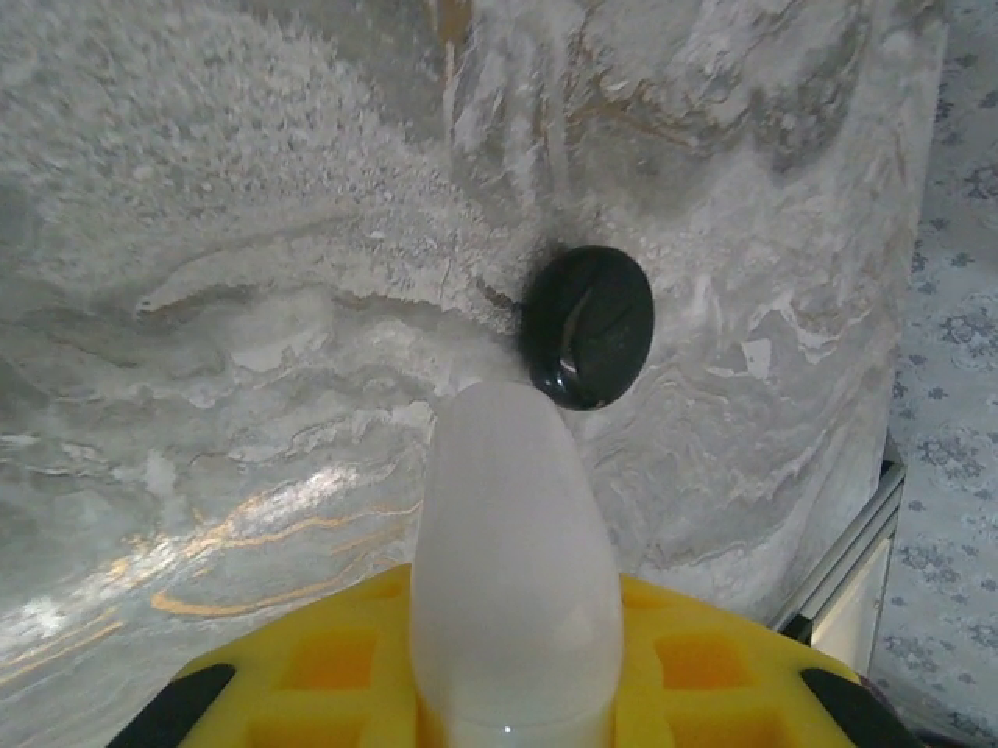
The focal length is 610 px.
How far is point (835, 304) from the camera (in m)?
0.361
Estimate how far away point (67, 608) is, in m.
0.117
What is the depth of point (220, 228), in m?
0.121
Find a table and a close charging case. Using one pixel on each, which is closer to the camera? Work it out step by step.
Table: pixel (234, 577), depth ≈ 14.0 cm
Close charging case: pixel (588, 328), depth ≈ 17.7 cm
Compare the depths: 14.0 < 17.7
Closer: table
